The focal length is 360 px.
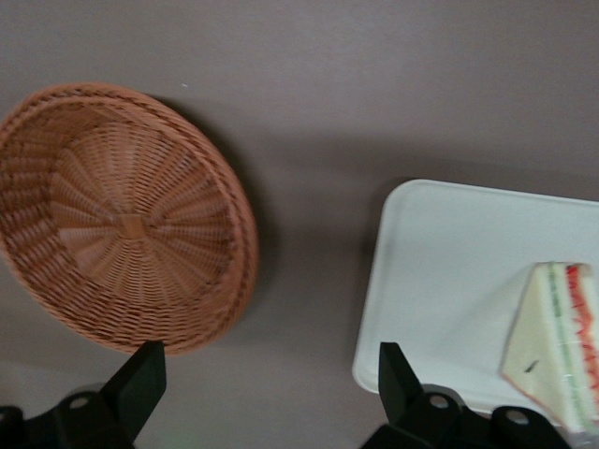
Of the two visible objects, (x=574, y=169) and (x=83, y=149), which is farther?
(x=83, y=149)

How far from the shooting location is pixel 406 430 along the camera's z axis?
8.7 cm

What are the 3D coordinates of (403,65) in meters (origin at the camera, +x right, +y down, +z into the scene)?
(0.090, -0.146, 0.321)

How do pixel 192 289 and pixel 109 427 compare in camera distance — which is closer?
pixel 109 427

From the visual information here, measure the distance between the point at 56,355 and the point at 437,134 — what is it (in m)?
0.58

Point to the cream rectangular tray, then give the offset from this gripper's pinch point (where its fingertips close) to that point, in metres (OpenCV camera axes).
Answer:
(441, 271), offset (0.159, -0.008, 0.220)

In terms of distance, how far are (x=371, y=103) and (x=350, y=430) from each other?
41.3cm

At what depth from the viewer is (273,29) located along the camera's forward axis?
1.071 feet

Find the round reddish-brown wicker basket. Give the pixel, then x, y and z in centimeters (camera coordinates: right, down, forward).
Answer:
(122, 216), at (-20.4, -1.5, 41.0)

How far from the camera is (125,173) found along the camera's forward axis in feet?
1.28

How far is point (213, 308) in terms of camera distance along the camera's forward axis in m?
0.40

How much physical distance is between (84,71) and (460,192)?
394 millimetres

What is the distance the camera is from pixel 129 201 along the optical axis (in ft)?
1.32

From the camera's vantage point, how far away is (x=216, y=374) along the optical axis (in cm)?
48.2

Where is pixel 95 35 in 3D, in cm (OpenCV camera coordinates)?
(-20.1, -18.9, 35.1)

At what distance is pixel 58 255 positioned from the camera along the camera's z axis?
427mm

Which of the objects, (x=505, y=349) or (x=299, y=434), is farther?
(x=299, y=434)

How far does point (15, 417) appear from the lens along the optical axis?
9.9 centimetres

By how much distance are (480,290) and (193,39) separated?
1.257 ft
